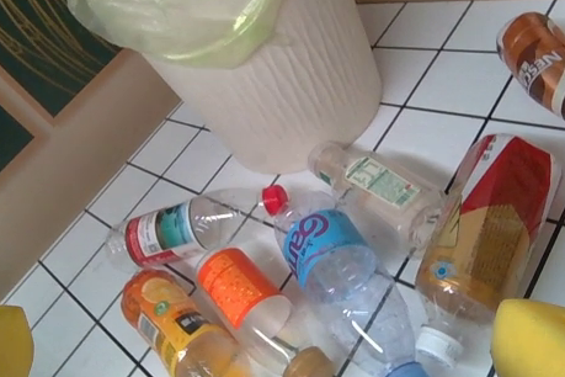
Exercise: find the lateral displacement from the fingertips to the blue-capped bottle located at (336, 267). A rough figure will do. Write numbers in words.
right by seven centimetres
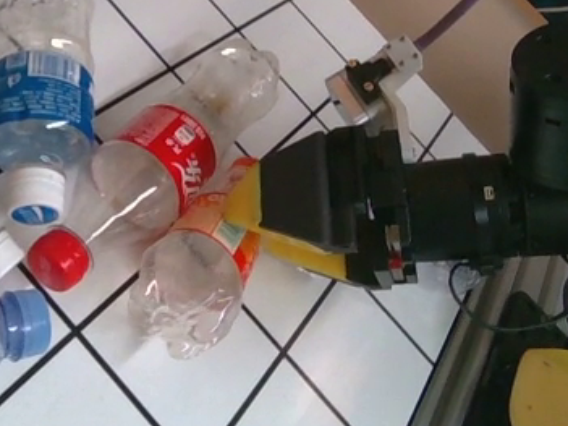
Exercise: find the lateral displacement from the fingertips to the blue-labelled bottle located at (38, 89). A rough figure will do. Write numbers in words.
left by nine centimetres
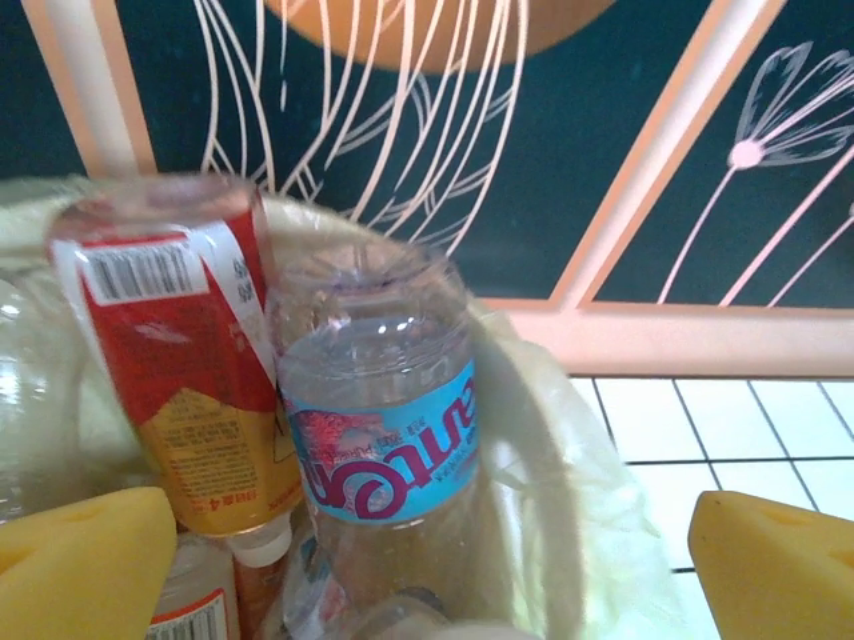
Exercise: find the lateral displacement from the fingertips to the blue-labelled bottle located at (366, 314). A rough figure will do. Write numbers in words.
left by two centimetres
